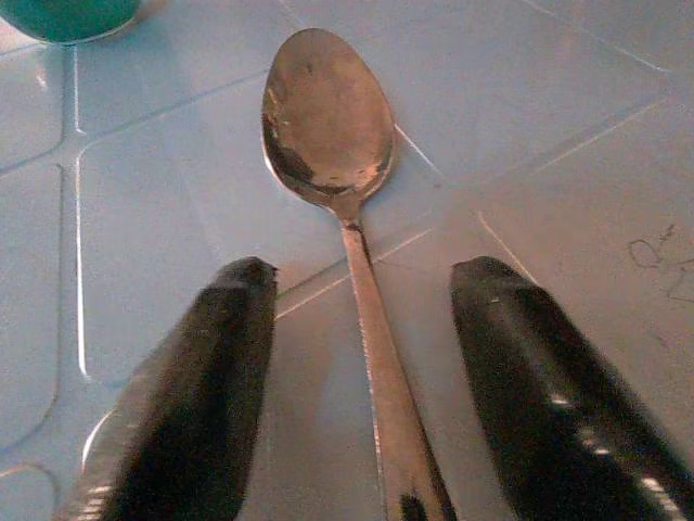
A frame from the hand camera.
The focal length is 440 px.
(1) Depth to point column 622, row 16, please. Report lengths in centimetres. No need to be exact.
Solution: 21
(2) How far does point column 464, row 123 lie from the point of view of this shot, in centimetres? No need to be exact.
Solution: 16
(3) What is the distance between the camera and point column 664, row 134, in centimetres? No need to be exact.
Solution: 15
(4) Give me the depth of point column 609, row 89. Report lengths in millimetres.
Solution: 169
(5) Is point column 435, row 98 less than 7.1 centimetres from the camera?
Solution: No
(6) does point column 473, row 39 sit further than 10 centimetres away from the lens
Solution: Yes
